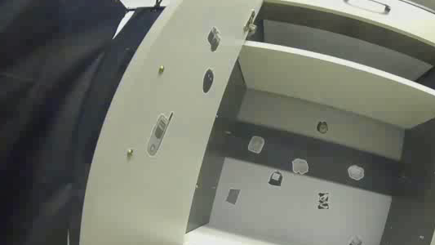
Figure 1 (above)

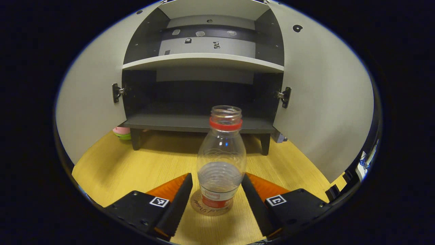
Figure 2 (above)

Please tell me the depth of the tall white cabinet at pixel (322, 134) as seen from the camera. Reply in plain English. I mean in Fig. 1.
It's 67.3 centimetres away.

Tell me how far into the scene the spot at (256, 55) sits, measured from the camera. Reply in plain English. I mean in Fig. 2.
Roughly 40.5 centimetres from the viewpoint.

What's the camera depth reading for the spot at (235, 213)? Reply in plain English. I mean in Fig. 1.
Approximately 64.8 centimetres.

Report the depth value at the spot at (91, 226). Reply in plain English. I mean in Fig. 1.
19.3 centimetres or so.

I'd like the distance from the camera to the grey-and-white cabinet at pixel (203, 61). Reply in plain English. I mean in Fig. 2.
I'd say 23.1 centimetres.

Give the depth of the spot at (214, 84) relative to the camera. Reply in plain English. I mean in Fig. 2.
43.1 centimetres.

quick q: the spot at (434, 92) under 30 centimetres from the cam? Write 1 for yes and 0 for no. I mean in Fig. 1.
0

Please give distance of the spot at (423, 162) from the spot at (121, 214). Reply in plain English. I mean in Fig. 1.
62.5 centimetres or so.

